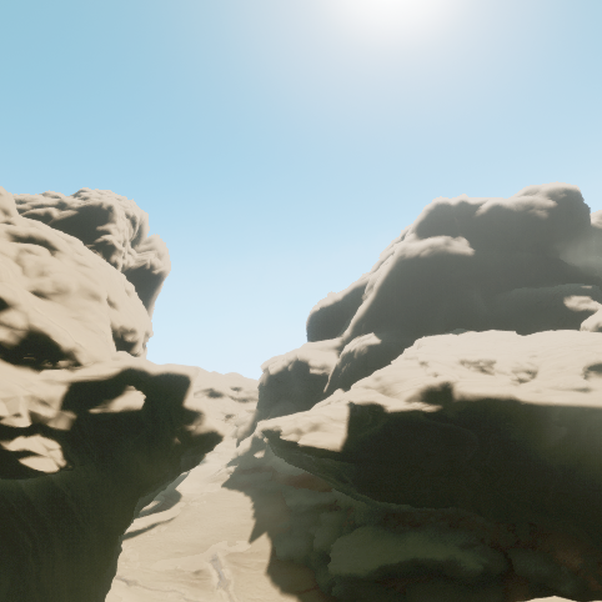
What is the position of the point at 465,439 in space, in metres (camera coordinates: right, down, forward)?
(12.97, 10.73, 31.35)

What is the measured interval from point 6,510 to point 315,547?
101ft

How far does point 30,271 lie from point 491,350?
134ft

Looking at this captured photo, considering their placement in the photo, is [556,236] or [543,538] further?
[556,236]

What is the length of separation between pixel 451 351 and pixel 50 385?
108 ft

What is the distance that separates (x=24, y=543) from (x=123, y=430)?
244 inches

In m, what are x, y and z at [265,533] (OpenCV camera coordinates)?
(-3.97, 27.36, 49.60)

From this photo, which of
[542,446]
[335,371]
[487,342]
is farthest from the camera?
[335,371]

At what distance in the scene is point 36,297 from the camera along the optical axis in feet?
96.5

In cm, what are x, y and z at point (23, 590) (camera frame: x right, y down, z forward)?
(-1284, 1338, 2044)

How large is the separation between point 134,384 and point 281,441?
48.8ft

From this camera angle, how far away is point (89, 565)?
867 inches

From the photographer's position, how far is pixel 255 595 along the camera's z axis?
1629 inches

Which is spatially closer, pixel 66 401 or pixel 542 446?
pixel 66 401

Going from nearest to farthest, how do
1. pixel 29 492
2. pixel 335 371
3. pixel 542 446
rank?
pixel 29 492 < pixel 542 446 < pixel 335 371

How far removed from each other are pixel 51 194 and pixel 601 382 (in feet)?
224

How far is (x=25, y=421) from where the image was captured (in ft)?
70.3

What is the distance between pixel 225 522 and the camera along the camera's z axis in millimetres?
52802

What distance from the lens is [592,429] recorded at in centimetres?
2636

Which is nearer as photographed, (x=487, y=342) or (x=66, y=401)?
(x=66, y=401)

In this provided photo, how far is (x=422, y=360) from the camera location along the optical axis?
37214 millimetres

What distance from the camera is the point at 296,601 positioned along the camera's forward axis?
39.7 m

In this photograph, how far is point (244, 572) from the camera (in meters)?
44.4
